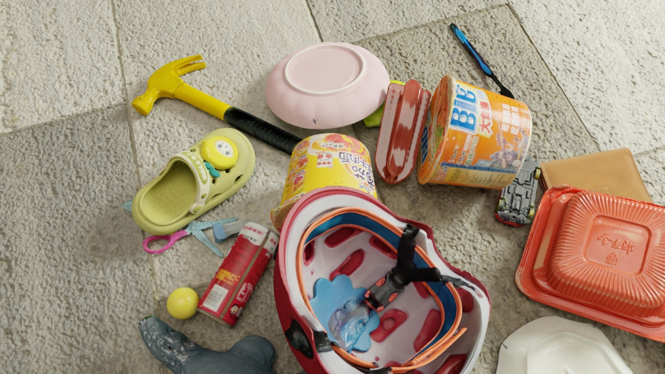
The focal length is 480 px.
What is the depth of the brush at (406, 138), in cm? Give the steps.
Edges: (412, 79), (391, 184)
True span across the view: about 15.1 cm
Span in pixels = sqrt((412 - 391)^2 + (184 - 79)^2) = 107 px
Depth = focal length * true span / span in pixels = 480 * 15.1 / 107 = 67.7 cm
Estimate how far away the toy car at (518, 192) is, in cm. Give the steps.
Edges: (528, 156), (511, 225)
True span across the view: about 9.9 cm
Span in pixels = sqrt((528 - 511)^2 + (225 - 156)^2) = 71 px
Depth = focal length * true span / span in pixels = 480 * 9.9 / 71 = 66.9 cm
